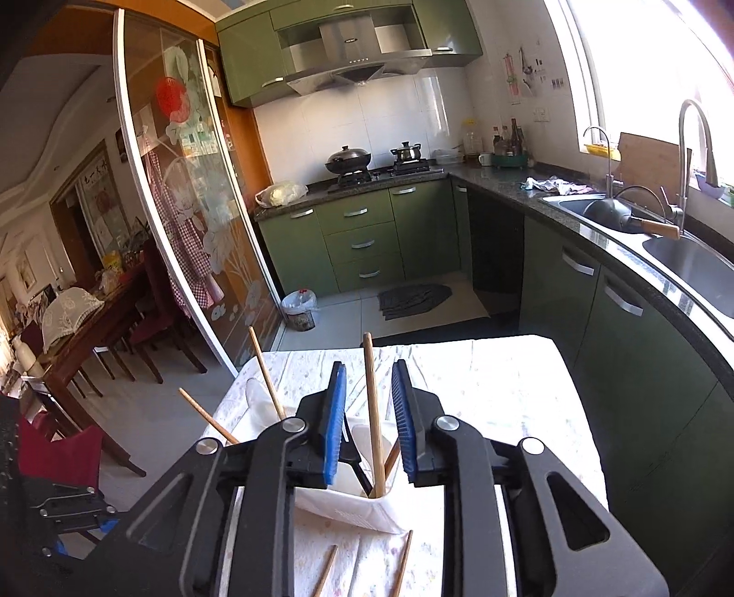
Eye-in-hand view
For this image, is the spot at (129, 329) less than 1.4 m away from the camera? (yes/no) no
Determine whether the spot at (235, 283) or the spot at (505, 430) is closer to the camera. Weighing the spot at (235, 283) against the spot at (505, 430) for camera distance, the nearer is the spot at (505, 430).
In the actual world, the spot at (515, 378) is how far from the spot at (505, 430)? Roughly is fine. The actual distance between the spot at (515, 378) and the spot at (505, 430) is close to 0.1 m.
